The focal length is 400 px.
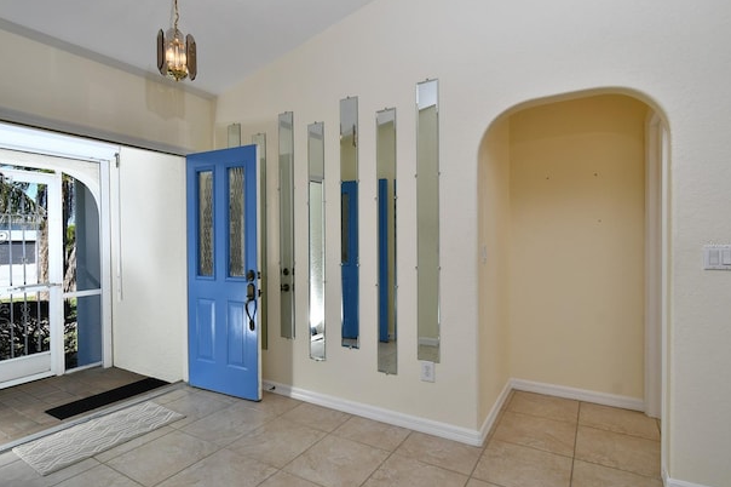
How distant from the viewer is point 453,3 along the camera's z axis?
2620mm

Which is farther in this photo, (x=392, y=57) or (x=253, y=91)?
(x=253, y=91)

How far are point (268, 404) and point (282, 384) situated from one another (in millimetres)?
218

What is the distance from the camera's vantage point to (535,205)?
3.49m

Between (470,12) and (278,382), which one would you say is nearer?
(470,12)

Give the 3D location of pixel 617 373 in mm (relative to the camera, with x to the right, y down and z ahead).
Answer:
(1994, 1028, 3210)

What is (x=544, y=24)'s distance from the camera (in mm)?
2374

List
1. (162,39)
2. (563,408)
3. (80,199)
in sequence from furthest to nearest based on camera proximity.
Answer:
1. (80,199)
2. (563,408)
3. (162,39)

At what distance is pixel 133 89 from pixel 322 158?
1.54m

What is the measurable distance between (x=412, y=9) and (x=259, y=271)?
223 cm

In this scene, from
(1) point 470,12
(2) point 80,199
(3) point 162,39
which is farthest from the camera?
(2) point 80,199

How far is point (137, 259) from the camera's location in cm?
415

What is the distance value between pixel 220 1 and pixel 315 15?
0.66 meters

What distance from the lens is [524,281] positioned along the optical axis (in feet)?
11.6

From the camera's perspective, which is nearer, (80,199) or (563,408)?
(563,408)

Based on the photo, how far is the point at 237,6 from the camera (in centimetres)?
266

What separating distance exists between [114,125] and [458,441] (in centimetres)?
328

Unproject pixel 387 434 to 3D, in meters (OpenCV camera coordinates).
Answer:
(0.15, 1.30, 2.75)

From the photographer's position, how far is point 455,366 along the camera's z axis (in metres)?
2.67

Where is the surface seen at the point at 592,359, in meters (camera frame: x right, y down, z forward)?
(1.84, 0.94, 3.29)

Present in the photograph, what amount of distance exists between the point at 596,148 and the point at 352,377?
2643 millimetres

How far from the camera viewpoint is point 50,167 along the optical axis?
13.2ft

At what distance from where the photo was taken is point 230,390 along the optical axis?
338cm
